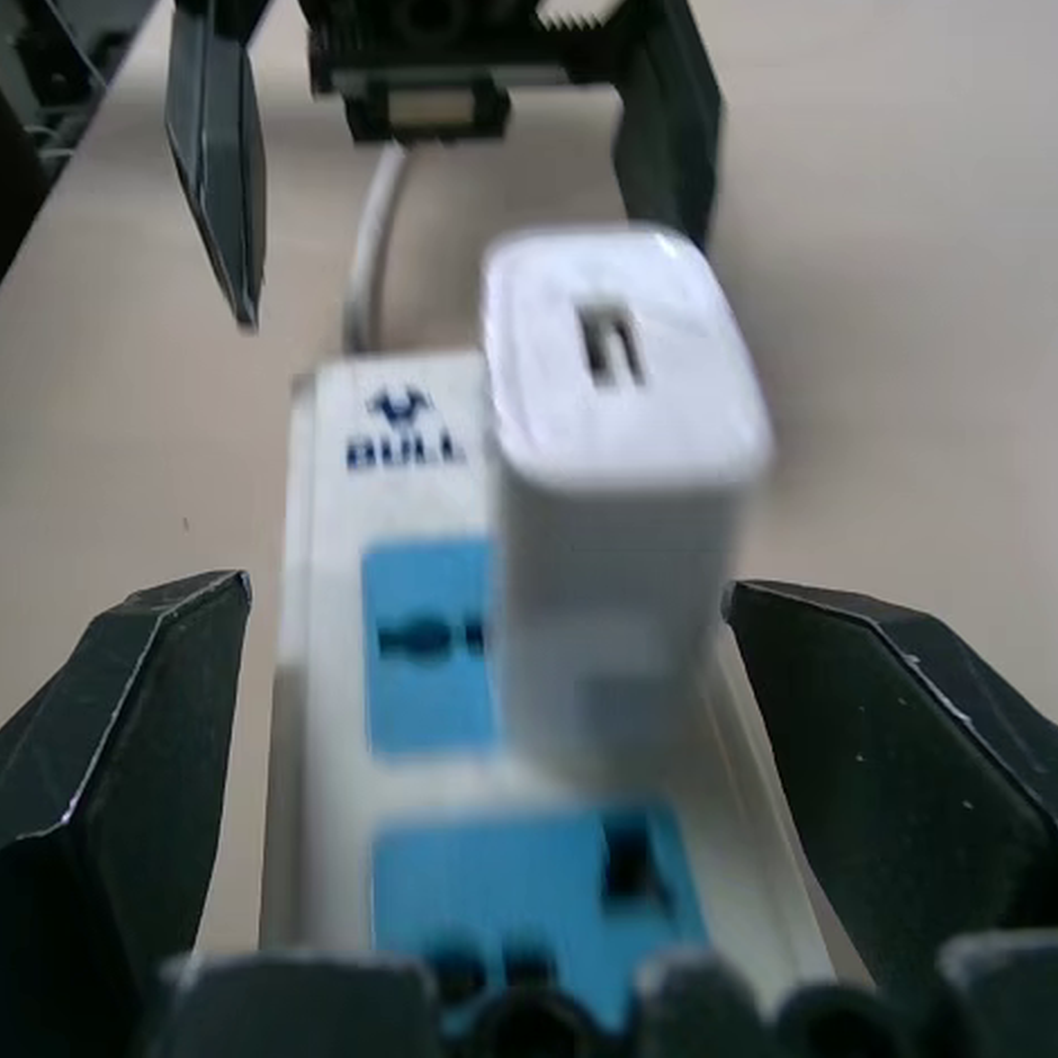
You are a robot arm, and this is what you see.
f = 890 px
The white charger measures 23 mm across.
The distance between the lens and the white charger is 80 mm.
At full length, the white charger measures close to 59 mm.
